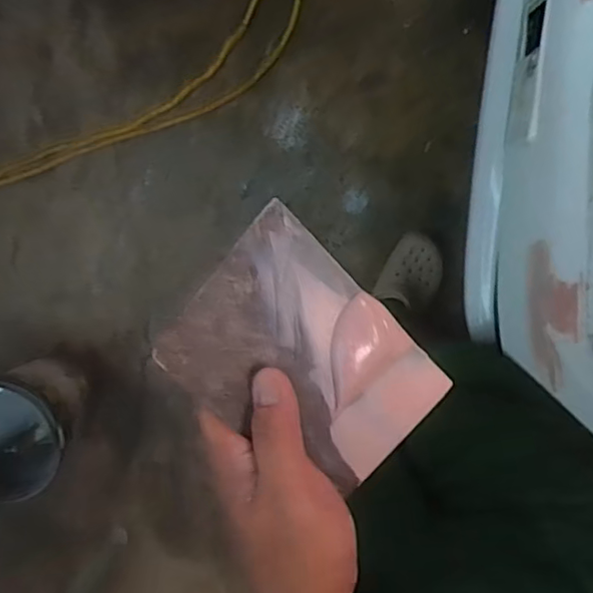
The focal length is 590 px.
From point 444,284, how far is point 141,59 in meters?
0.782

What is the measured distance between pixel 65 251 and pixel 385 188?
692 mm

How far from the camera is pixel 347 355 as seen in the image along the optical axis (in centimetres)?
30.6

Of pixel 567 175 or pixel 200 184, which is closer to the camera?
pixel 567 175

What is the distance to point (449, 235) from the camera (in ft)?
3.878

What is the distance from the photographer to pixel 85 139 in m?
1.244

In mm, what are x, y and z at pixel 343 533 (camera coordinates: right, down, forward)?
(22, 110, 274)

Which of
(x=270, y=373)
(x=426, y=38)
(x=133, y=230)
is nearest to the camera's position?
(x=270, y=373)

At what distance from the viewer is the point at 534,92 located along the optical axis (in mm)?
631

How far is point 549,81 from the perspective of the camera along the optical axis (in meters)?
0.609

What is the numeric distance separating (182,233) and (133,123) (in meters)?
0.258

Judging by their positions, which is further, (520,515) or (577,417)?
(577,417)

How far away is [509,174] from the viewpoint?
2.189ft

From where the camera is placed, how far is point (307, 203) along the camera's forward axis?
1.226m

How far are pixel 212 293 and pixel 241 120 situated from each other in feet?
3.336

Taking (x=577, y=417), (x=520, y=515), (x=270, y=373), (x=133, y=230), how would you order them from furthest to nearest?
(x=133, y=230) > (x=577, y=417) > (x=520, y=515) > (x=270, y=373)

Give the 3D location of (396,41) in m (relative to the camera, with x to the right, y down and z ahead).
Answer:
(0.198, -0.506, 1.172)

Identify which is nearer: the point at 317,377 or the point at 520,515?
the point at 317,377

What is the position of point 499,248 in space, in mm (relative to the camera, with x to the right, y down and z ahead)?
(239, -56, 696)

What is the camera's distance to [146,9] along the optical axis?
1.207 metres

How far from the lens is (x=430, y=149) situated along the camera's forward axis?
118.5 cm

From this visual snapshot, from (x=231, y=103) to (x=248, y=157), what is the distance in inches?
4.55

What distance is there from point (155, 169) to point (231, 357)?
3.430ft
